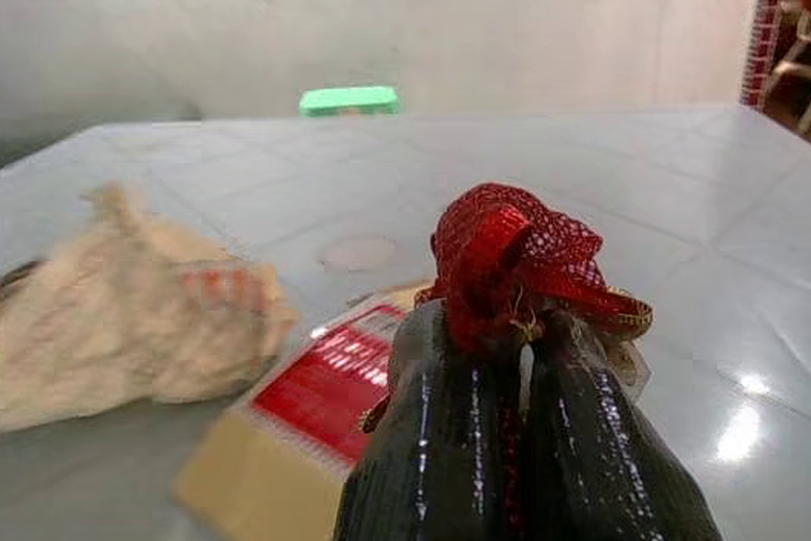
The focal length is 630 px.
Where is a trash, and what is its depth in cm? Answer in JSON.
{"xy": [137, 309], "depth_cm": 24.1}
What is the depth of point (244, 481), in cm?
20.9
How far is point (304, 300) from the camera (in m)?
0.338
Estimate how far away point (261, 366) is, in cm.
25.7
